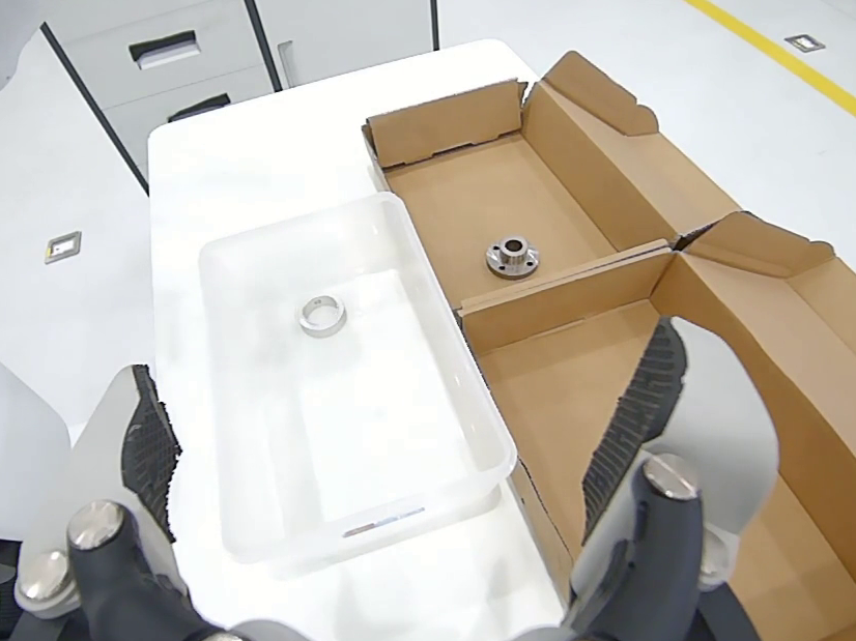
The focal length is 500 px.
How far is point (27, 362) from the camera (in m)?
1.33
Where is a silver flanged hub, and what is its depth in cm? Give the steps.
Location: (513, 255)
Opposite edges: (486, 256), (538, 256)
Span in the image = 538 - 486 = 52 px
True span: about 5.5 cm
Depth = focal length * true span / span in the image = 500 * 5.5 / 52 = 52.9 cm
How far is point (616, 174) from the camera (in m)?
0.53
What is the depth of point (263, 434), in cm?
46.1
